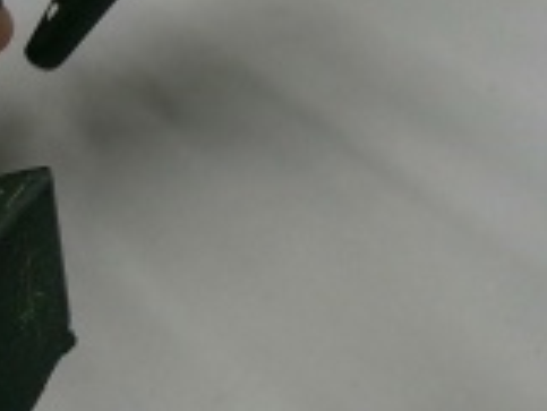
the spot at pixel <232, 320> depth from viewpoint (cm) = 22.1
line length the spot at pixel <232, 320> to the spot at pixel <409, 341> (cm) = 5.3
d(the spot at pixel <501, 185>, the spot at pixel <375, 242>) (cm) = 4.4
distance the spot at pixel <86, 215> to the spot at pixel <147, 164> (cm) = 3.0
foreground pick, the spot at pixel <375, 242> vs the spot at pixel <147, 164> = spot at pixel <375, 242>
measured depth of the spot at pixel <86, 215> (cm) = 27.0
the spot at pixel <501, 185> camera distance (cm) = 23.1
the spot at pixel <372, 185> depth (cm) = 24.5
